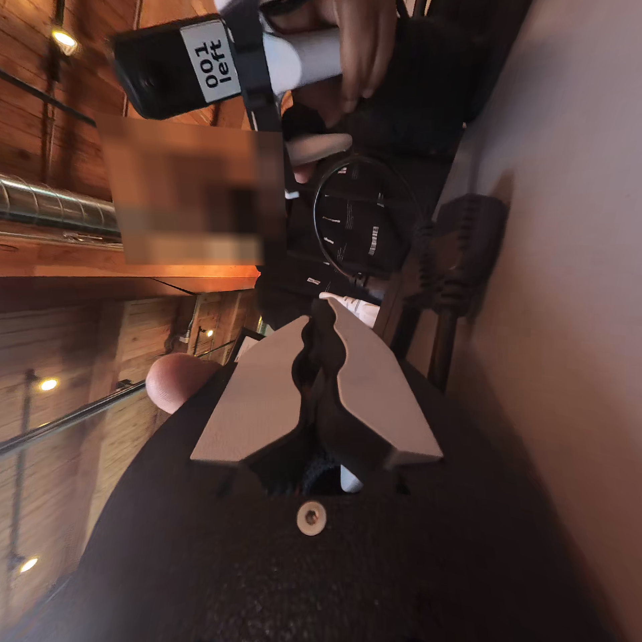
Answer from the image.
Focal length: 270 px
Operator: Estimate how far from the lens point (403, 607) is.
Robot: 1.6 inches.
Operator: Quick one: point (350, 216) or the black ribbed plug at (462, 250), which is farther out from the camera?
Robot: Point (350, 216).
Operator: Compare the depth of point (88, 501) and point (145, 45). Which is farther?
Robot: Point (88, 501).
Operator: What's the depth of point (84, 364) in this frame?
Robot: 116.5 inches.
